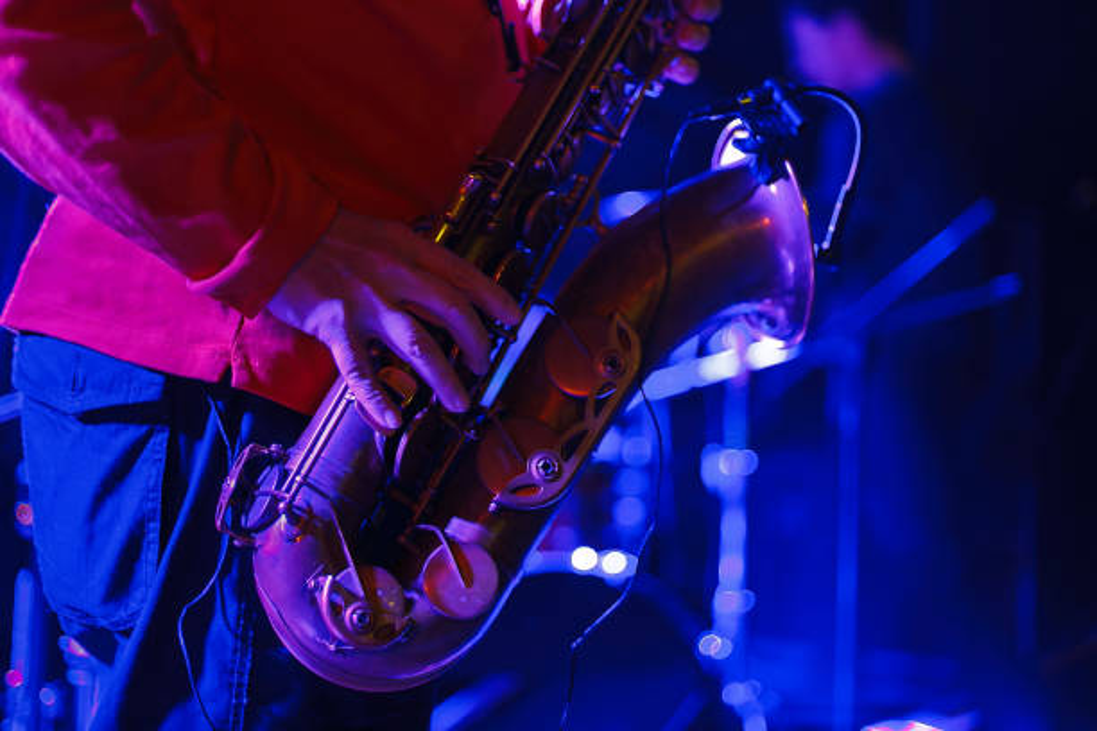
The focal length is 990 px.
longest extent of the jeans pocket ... 20 centimetres.
